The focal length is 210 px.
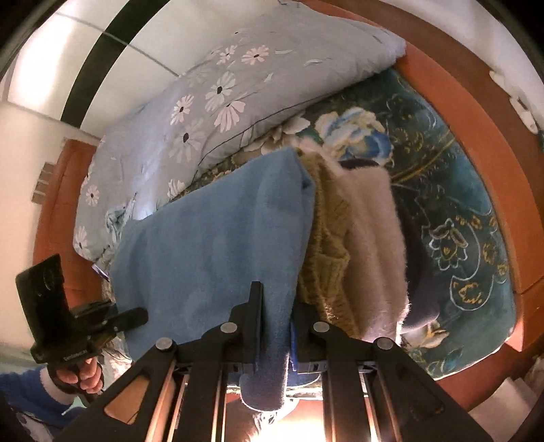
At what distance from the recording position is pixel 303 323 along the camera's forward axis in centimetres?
8.7

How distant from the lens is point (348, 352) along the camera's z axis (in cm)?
6.5

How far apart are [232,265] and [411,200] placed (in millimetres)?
324

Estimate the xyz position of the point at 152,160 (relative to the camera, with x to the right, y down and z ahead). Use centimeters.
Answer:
(-55.4, -33.9, 82.1)

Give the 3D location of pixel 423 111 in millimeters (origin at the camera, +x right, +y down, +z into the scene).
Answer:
(326, -262, 302)

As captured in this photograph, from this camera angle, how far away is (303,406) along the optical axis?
1.157ft

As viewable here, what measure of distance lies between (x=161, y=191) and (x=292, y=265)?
72.1 centimetres

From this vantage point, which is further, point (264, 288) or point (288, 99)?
point (288, 99)

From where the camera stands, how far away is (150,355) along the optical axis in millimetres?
60

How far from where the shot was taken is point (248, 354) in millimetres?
70

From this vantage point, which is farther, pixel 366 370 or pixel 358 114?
pixel 358 114

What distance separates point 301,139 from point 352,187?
327mm

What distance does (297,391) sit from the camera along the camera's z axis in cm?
35.3

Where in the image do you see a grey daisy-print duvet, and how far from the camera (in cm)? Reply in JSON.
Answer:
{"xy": [245, 75], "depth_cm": 55.7}

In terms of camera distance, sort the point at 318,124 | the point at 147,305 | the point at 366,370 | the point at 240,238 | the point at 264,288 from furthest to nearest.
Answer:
the point at 318,124
the point at 147,305
the point at 240,238
the point at 264,288
the point at 366,370

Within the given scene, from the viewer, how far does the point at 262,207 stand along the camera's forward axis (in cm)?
12.5

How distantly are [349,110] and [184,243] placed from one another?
0.441 metres

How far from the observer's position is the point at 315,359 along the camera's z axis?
68mm

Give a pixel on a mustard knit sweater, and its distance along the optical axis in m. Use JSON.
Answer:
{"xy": [323, 245], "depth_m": 0.134}

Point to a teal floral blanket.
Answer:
(452,190)
